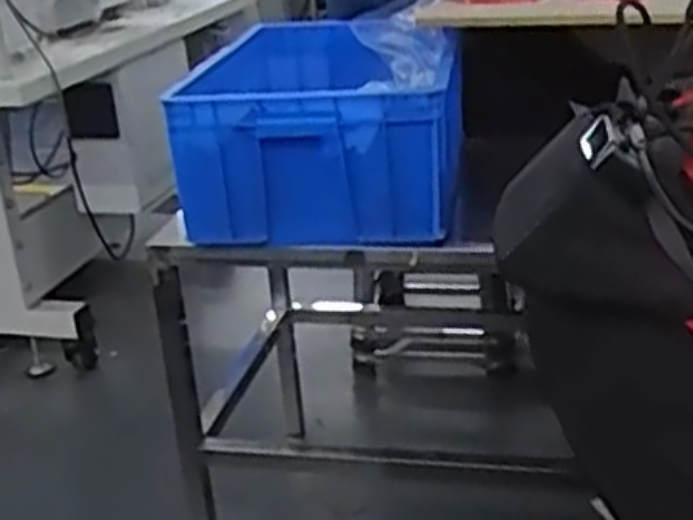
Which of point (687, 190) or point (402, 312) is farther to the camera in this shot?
point (402, 312)

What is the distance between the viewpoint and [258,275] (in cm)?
251.7

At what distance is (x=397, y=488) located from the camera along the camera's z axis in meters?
1.737

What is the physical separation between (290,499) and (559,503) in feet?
1.643

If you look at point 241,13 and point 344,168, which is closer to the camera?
point 344,168

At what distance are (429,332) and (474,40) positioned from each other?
32.39 inches

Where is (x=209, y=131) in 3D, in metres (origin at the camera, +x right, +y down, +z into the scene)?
(-0.162, -0.151, 1.202)

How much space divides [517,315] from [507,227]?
4.140 ft

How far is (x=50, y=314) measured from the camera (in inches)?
87.78

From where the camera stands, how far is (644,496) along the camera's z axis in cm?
83.8

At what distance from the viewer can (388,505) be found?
1.756 metres

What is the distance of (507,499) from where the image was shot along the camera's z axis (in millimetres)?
1681

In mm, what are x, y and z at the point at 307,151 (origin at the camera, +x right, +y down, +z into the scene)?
(-45, -128, 1198)

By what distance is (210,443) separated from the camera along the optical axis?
1454mm

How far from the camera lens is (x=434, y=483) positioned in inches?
67.23

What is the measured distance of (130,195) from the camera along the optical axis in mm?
2186

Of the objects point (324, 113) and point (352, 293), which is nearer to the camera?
point (324, 113)

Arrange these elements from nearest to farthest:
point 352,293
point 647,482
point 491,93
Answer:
1. point 647,482
2. point 491,93
3. point 352,293

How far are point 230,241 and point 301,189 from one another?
0.375 feet

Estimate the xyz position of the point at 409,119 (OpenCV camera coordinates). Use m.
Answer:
(0.073, -0.162, 1.165)

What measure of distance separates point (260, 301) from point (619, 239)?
1.829 metres

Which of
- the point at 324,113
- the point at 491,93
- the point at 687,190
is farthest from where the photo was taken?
the point at 491,93

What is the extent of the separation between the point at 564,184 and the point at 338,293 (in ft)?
4.205
